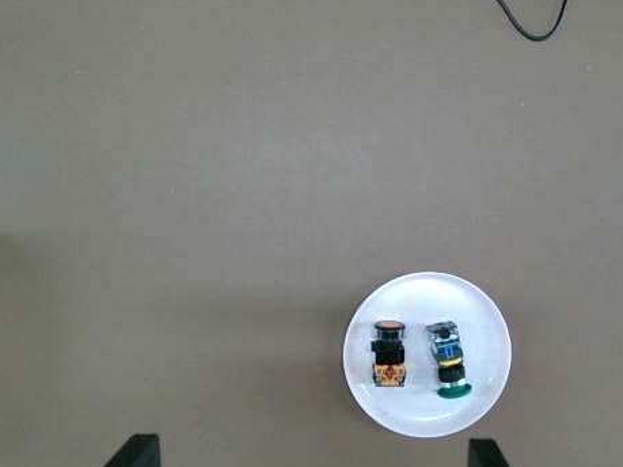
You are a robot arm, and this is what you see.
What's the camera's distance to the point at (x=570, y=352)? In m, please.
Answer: roughly 0.571 m
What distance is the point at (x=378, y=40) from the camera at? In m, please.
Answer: roughly 0.579 m
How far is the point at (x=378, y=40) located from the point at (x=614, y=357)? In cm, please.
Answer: roughly 44.7 cm
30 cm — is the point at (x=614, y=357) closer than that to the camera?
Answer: no
